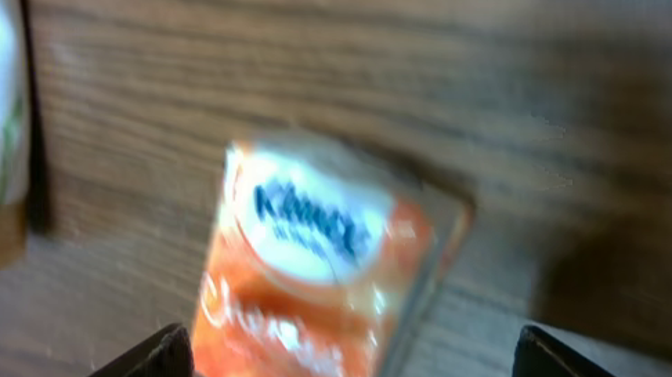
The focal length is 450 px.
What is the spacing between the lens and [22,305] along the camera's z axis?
21.4 cm

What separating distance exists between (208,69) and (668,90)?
0.114 metres

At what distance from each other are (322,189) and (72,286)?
0.502 ft

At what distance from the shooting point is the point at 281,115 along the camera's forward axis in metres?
0.125

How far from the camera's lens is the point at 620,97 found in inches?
3.42

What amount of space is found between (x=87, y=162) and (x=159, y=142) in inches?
1.57

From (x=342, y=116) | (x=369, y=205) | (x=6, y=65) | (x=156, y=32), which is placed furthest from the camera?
(x=6, y=65)

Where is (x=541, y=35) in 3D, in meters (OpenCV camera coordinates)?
(0.043, -0.032, 0.091)

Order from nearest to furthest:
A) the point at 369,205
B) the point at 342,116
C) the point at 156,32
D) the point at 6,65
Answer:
the point at 369,205, the point at 342,116, the point at 156,32, the point at 6,65

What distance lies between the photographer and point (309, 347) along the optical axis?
0.101m

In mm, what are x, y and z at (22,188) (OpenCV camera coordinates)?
(-120, 0, 175)

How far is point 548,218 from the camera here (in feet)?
0.323

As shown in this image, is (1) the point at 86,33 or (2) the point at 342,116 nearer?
(2) the point at 342,116

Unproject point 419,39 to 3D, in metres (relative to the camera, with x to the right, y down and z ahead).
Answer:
(0.019, -0.035, 0.103)

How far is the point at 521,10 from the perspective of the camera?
9.2 centimetres

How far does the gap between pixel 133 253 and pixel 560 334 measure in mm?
143

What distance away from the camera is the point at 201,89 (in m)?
0.136

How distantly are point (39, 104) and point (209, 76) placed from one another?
0.087 metres

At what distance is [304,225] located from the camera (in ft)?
0.310

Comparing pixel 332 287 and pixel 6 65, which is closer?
pixel 332 287

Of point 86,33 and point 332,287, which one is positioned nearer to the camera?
point 332,287

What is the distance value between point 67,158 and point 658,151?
188 mm

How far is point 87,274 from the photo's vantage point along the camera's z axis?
0.605 ft
